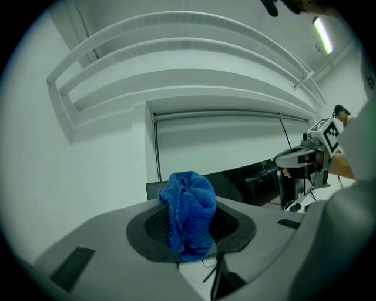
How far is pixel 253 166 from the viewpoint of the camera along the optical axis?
13.74 inches

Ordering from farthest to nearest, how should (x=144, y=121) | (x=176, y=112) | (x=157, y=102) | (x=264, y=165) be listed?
(x=176, y=112)
(x=157, y=102)
(x=144, y=121)
(x=264, y=165)

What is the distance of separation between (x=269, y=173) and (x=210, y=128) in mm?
605

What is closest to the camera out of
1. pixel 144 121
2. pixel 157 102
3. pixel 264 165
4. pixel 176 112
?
pixel 264 165

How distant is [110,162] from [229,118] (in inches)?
44.27

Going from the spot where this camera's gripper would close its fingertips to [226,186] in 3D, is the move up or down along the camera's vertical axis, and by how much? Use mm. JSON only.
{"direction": "down", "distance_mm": 83}

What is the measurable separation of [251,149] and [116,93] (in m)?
1.419

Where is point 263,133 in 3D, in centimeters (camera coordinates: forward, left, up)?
(87.3, -88.5, 21.7)

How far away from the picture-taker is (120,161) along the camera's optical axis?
0.490 m

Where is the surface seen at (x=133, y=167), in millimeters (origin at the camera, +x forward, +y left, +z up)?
(475, 330, -99)

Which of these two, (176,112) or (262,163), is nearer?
(262,163)

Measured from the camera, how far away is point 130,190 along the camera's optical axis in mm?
448

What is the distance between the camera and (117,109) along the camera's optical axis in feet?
1.908

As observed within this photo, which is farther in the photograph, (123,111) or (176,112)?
(176,112)

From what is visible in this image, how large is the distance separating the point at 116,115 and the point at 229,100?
39.63 inches

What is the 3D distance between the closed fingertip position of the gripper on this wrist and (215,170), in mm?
660

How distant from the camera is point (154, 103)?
641 mm

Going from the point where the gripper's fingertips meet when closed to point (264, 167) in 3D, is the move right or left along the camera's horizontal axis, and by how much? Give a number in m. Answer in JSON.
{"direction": "right", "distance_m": 0.354}

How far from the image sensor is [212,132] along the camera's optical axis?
81.0 centimetres

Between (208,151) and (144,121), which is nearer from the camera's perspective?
(144,121)

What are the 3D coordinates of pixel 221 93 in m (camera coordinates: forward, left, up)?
(0.674, -0.283, 0.511)

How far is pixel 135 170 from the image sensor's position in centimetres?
47.1

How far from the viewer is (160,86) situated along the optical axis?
66.3 centimetres

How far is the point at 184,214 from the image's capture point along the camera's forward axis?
0.265 ft

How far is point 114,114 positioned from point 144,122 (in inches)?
12.60

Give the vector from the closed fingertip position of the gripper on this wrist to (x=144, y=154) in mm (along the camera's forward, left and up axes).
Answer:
(388, 272, 31)

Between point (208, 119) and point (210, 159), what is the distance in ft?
1.305
